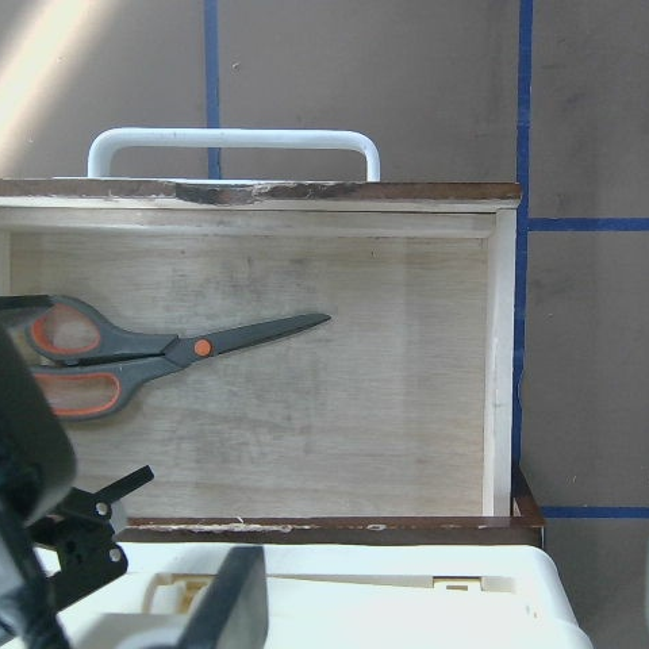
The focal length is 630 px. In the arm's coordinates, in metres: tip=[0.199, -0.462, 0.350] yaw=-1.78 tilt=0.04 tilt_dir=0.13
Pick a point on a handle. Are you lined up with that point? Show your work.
Handle: at (112, 141)
Where the gripper would land: (433, 396)
Gap right in the picture ≈ -0.174 m
Gap up in the picture ≈ 0.152 m
Picture right, in the arm's axes = (cos(yaw), sin(yaw)) = (cos(-1.78), sin(-1.78)) = (-0.208, -0.978)
Picture up, in the arm's axes = (-sin(yaw), cos(yaw)) = (0.978, -0.208)
Move = gap right × picture right + gap up × picture up = -0.174 × (-0.208, -0.978) + 0.152 × (0.978, -0.208) = (0.185, 0.139) m
New position = tip + move = (0.199, -0.462) + (0.185, 0.139) = (0.384, -0.323) m
Distance to move = √(0.185² + 0.139²) = 0.231 m
Lined up (within 0.02 m)? 0.231 ≥ 0.02, so no
